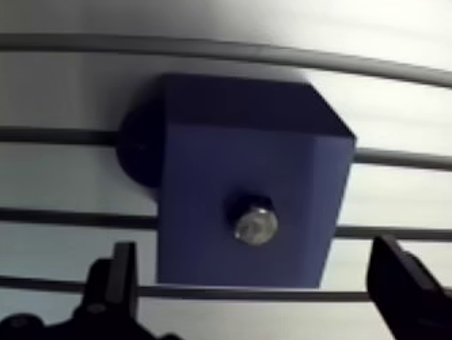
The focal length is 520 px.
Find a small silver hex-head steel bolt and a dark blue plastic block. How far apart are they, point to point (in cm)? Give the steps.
Small silver hex-head steel bolt: at (254, 225), depth ~ 20.3 cm
Dark blue plastic block: at (223, 140), depth ~ 19.3 cm
Offset across the image ~ 3.5 cm
Depth offset = 20.3 - 19.3 = 1.0 cm
Straight-line distance = sqrt(offset across the image**2 + depth offset**2) = sqrt(3.5**2 + 1.0**2) = 3.6 cm
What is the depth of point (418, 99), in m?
0.26
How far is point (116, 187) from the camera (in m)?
0.28
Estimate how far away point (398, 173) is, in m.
0.28
